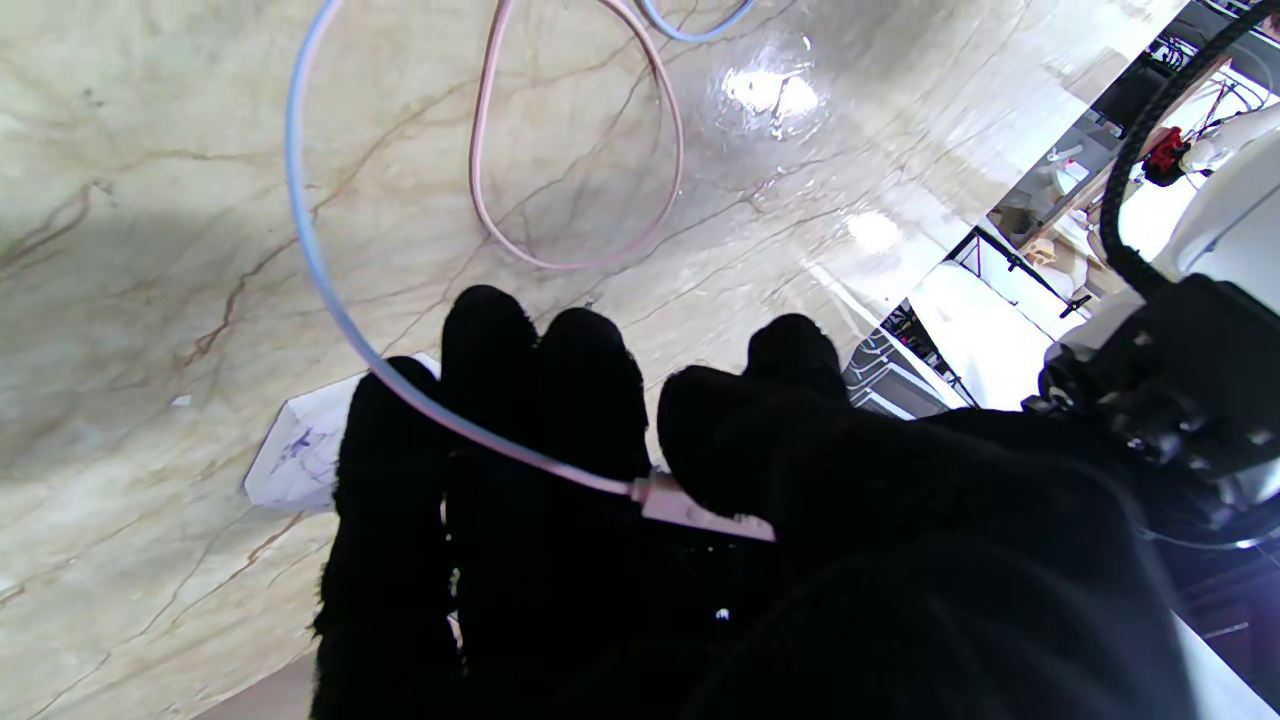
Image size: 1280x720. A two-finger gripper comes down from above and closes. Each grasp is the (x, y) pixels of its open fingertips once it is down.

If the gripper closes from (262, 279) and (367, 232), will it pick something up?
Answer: Yes

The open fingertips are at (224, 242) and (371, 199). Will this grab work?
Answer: Yes

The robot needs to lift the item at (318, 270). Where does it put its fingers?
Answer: [[221, 244], [375, 202]]

